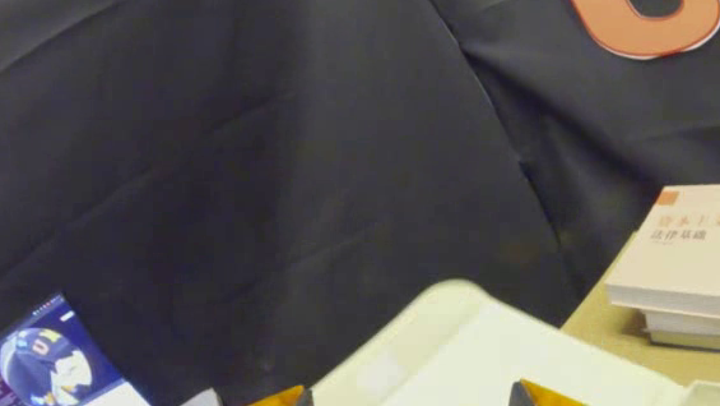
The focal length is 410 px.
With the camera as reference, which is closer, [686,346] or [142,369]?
[686,346]

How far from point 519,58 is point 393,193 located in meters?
0.44

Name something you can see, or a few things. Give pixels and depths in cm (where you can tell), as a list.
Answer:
- lit laptop screen (47, 382)
- black cloth wall (193, 137): 75.9 cm

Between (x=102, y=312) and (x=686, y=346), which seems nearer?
(x=686, y=346)

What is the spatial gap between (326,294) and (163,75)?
24.48 inches

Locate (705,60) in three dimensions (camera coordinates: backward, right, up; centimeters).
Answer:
(-47.2, 57.7, 29.7)

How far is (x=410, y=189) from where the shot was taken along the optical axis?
34.29 inches

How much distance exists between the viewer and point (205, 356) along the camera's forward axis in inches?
30.57

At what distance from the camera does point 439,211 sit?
0.89m

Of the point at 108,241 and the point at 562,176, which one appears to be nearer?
the point at 108,241

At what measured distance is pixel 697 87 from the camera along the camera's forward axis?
1.679 feet

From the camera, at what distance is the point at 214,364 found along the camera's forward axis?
782mm

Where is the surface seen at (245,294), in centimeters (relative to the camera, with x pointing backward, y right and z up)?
(-80.0, -23.8, -20.9)

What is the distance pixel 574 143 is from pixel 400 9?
0.53 meters

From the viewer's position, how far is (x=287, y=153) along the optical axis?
2.673 ft

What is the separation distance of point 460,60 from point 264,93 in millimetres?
453

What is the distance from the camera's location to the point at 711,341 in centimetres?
33.3

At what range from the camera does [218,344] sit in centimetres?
78.5
